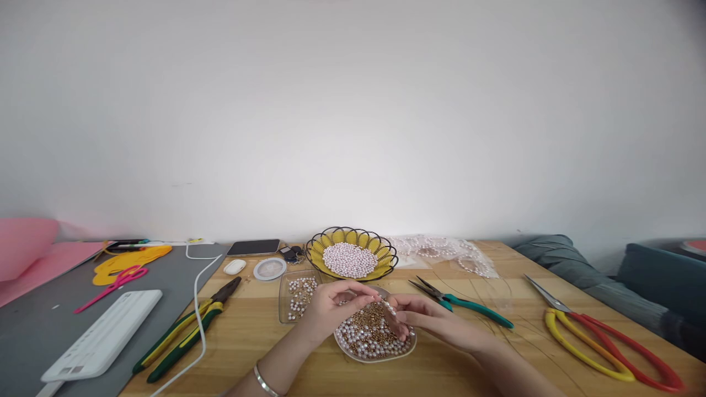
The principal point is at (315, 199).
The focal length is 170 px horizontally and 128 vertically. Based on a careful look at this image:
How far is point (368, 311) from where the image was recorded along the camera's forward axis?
32.5cm

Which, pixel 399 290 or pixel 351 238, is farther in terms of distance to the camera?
pixel 351 238

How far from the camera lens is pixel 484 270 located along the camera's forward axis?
408 mm

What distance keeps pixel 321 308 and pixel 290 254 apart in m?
0.25

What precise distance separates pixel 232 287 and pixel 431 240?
53.4cm

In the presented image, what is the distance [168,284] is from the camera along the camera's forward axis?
1.323 ft

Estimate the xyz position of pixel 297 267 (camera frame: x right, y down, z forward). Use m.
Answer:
(-0.048, 0.235, 0.449)

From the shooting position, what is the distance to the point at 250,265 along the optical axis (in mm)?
461

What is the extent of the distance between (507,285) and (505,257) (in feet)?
0.41

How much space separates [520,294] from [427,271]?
164 mm

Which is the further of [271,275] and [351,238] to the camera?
[351,238]

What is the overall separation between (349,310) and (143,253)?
0.61 meters

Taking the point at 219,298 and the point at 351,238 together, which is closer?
the point at 219,298

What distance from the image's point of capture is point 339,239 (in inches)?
20.13

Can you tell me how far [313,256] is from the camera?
1.394ft

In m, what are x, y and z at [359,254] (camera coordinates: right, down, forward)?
(0.116, 0.194, 0.458)

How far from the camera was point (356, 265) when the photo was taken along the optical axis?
1.375ft

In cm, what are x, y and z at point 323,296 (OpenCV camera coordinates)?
(1.1, 18.9, 25.2)

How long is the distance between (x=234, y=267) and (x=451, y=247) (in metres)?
0.57

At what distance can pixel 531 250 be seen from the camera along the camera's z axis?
472mm

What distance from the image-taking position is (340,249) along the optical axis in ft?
1.58
